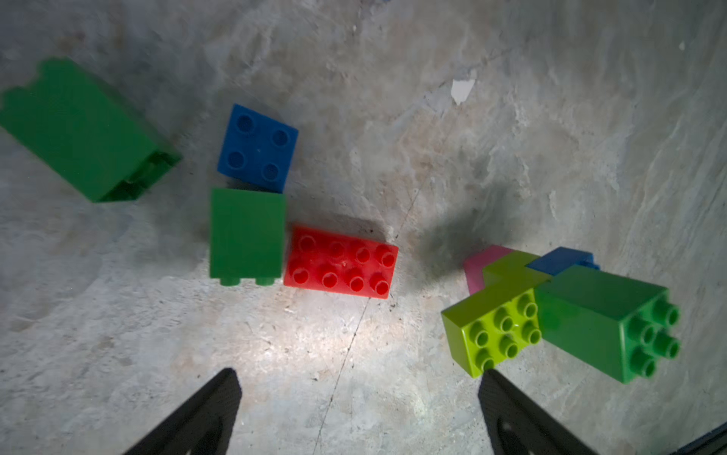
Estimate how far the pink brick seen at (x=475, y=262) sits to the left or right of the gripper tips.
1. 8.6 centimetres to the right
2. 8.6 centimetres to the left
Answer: 1
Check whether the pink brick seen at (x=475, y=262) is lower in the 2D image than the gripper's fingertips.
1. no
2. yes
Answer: 1
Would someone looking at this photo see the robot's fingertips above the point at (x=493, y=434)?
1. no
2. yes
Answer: 2
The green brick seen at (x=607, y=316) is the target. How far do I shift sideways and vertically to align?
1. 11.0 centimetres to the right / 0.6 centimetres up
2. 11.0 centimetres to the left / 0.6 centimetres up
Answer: 1
